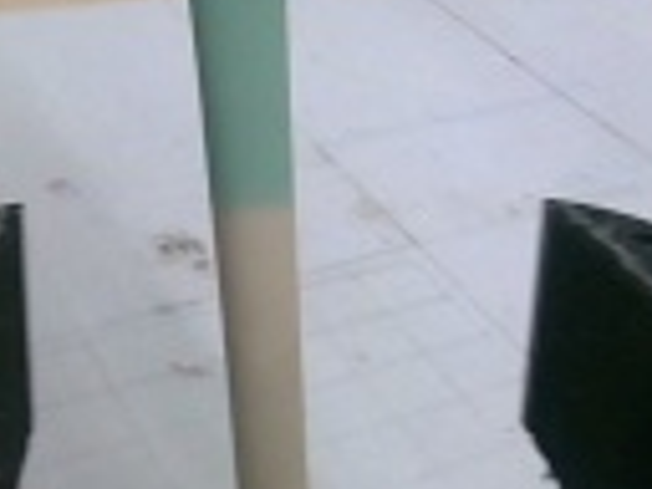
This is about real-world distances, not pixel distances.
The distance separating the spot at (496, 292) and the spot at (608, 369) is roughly 11.0 inches.
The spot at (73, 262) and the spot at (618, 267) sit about 10.8 inches from each other.
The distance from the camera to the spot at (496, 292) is 14.8 inches.
